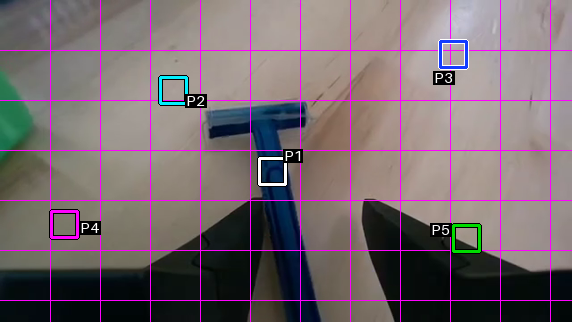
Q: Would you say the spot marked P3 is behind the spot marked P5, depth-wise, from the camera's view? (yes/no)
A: yes
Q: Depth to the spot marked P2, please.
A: 4.5in, roughly.
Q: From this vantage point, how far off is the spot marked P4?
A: 3.6in, roughly.
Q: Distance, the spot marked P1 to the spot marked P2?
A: Estimated: 2.1in.
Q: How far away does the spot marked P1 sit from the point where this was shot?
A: Approximately 3.9in.
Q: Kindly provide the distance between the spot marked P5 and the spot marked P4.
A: 5.6in or so.
